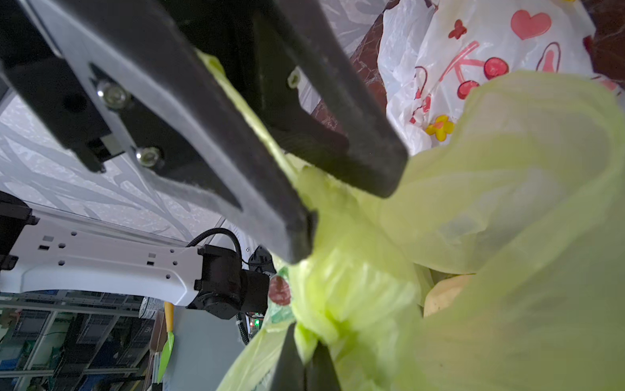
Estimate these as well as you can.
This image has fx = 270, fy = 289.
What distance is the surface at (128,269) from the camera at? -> About 0.326 m from the camera.
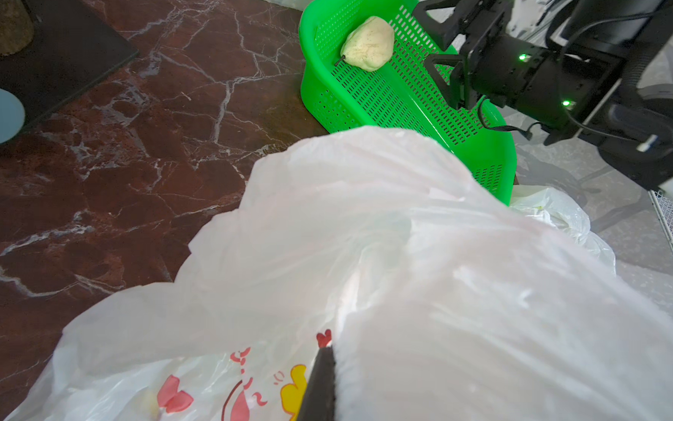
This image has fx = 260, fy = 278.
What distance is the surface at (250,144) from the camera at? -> About 0.319 m from the camera.
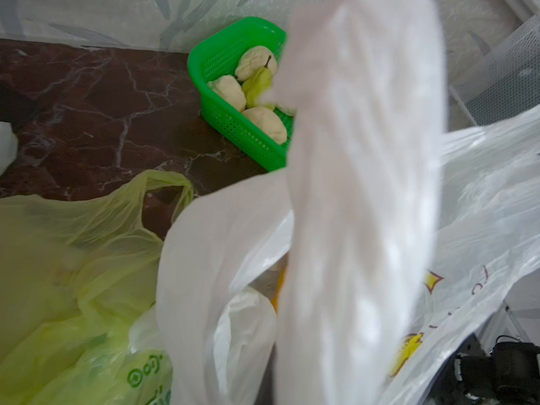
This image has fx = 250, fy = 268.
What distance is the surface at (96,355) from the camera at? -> About 0.246 m from the camera.
